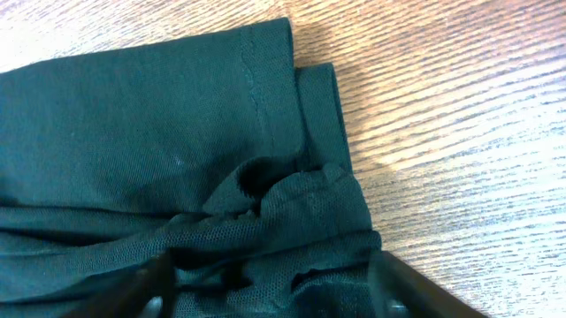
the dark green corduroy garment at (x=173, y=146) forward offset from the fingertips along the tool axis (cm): 4.6
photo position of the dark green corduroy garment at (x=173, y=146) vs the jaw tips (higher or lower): higher
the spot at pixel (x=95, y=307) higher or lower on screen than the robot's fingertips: lower
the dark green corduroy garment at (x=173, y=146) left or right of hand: left
